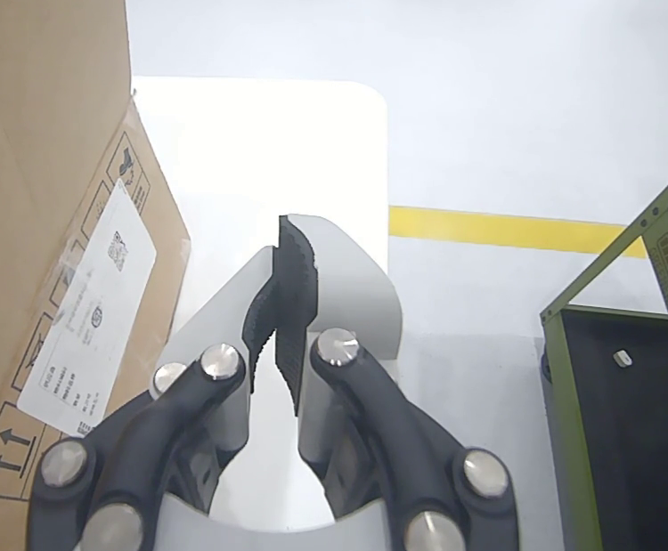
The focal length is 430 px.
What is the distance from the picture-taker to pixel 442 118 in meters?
1.39

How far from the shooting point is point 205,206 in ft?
1.28

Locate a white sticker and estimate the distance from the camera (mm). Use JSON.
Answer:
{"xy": [88, 319], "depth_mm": 209}

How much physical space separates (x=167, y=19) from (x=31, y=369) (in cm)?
195.2

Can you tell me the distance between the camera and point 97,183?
0.644ft

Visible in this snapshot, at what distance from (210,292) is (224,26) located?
1688 mm

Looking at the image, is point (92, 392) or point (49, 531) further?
point (92, 392)

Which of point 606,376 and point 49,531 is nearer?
point 49,531

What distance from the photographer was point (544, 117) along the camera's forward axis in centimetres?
141.1

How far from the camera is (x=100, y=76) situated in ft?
0.57

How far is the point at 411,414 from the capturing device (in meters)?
0.08

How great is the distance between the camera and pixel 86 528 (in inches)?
2.24

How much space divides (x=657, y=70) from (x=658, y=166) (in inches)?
20.60

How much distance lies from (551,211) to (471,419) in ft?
2.06

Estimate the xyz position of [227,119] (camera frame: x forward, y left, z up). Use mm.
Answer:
(450, 121, 168)

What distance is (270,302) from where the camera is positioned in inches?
4.54

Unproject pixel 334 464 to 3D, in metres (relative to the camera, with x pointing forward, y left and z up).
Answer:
(0.091, 0.001, -0.039)

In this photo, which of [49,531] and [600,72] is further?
[600,72]
